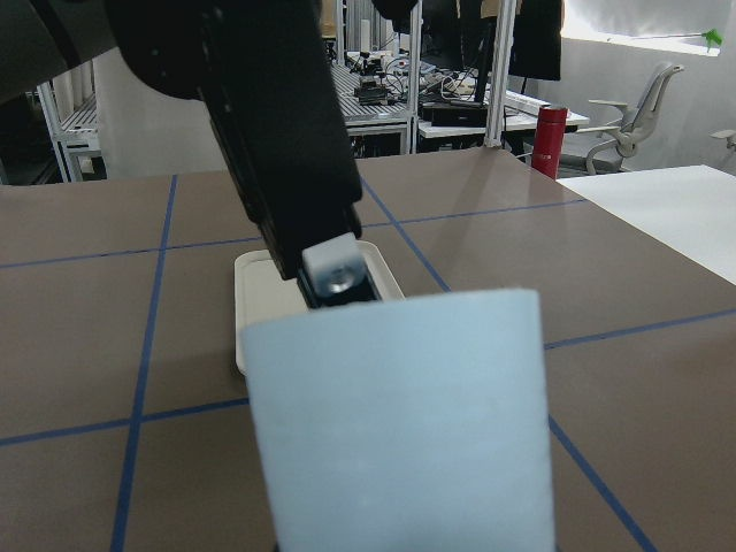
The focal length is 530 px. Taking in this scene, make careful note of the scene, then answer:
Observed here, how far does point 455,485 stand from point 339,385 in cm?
3.1

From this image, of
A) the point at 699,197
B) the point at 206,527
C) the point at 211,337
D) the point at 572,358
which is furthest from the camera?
the point at 699,197

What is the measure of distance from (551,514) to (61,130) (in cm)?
196.1

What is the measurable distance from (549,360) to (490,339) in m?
0.539

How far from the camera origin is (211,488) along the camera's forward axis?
461 mm

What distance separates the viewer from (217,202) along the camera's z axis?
1056mm

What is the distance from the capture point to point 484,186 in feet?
3.700

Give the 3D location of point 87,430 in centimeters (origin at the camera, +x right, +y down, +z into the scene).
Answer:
(-27.7, 15.4, 52.3)

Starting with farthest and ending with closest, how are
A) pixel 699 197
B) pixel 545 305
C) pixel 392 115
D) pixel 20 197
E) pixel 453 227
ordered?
pixel 392 115, pixel 699 197, pixel 20 197, pixel 453 227, pixel 545 305

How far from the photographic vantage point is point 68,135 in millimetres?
1714

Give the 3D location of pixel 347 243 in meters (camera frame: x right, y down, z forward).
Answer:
(-0.009, -0.013, 0.214)

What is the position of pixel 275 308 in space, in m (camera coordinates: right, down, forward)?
(-0.126, 0.046, 0.712)

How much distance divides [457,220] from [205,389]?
56.5 centimetres

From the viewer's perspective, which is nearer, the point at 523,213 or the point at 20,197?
the point at 523,213

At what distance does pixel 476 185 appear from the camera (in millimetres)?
1129

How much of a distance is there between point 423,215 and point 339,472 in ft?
2.962

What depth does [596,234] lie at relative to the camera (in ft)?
2.991

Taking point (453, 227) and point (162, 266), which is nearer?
point (162, 266)

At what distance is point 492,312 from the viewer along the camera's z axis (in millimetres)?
111

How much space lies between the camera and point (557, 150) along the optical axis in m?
1.266

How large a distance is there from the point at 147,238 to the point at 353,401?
2.931ft

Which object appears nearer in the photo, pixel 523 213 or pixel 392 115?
pixel 523 213

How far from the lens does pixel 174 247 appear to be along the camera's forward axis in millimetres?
880
